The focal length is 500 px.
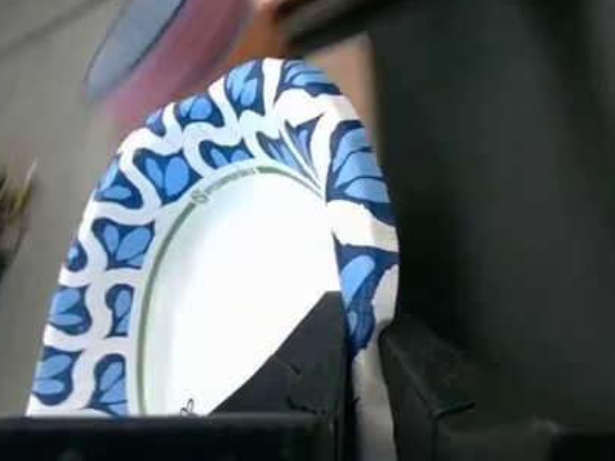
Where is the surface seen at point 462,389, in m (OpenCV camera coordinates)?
(0.020, 0.021, 0.064)

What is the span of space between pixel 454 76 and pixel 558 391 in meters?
0.317

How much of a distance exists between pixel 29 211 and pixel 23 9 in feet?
7.762

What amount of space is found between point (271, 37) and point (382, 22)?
0.343 metres

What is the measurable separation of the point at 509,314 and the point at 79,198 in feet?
7.945

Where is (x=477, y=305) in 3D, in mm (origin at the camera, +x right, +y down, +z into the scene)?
(139, 61, 407)

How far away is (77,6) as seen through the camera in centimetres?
349.2

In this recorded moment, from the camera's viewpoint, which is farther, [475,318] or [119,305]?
[475,318]

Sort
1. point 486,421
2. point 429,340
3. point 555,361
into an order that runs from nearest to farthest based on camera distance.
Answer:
point 486,421, point 429,340, point 555,361

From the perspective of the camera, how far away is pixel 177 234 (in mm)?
186

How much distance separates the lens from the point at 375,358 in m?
0.086

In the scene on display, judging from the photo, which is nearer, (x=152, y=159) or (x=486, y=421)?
(x=486, y=421)

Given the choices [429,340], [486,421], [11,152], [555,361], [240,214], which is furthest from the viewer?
[11,152]

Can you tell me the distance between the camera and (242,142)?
0.162 metres

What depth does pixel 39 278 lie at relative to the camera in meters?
2.319

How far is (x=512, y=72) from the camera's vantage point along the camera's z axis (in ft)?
1.567

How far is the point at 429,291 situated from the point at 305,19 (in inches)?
16.54

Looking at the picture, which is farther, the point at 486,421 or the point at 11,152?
the point at 11,152

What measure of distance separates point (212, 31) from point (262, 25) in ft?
0.135

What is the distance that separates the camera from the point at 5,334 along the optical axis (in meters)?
2.272

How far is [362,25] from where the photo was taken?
2.007ft

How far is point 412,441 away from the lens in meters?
0.068

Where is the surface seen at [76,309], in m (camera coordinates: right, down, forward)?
(-0.083, 0.028, 0.178)
